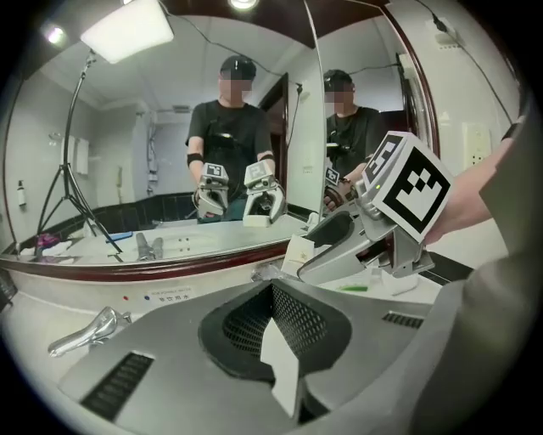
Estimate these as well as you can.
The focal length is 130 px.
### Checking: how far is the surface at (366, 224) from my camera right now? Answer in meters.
0.109 m

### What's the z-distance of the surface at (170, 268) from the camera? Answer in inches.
7.4 in

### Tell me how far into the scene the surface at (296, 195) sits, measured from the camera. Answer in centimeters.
84.6 cm

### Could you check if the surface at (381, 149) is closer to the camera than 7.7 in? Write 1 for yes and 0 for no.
1

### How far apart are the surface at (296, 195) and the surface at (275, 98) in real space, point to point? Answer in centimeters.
98.2 cm

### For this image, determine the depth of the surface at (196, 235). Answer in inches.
25.7 in

